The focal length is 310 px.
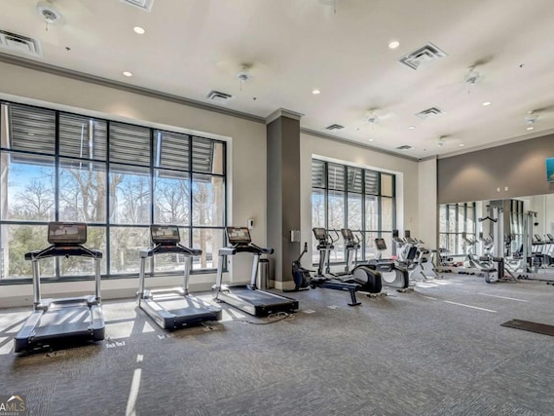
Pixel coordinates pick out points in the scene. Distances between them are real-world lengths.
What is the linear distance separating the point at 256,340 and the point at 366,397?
5.44ft

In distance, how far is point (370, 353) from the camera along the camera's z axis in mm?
3433

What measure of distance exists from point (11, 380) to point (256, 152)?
6.28m

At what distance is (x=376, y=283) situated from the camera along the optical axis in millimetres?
6272

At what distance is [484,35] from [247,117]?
16.6ft

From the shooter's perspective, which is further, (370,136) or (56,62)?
(370,136)

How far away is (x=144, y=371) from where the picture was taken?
9.67 ft

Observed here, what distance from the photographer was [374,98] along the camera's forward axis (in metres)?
6.96

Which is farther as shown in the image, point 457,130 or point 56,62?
point 457,130

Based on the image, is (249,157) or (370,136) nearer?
(249,157)

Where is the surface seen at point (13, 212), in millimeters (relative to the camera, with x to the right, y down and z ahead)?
(-4716, 87, 5469)

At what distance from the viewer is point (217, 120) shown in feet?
24.5

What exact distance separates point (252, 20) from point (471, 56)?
3.75 m

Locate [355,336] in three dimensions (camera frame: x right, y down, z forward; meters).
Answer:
(1.02, 1.66, 3.99)

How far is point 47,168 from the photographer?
581cm

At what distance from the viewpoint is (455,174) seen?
1116 centimetres

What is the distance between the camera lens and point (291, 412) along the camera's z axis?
7.53ft

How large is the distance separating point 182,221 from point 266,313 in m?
3.24

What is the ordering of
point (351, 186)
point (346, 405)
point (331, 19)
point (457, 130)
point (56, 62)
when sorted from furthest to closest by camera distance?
point (351, 186) > point (457, 130) > point (56, 62) > point (331, 19) > point (346, 405)

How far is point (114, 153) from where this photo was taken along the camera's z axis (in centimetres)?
645

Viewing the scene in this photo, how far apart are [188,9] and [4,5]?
8.01ft

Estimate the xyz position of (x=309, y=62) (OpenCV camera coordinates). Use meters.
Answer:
(0.58, -2.60, 5.51)

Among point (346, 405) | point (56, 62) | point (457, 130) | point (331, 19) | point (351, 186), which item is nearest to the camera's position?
point (346, 405)
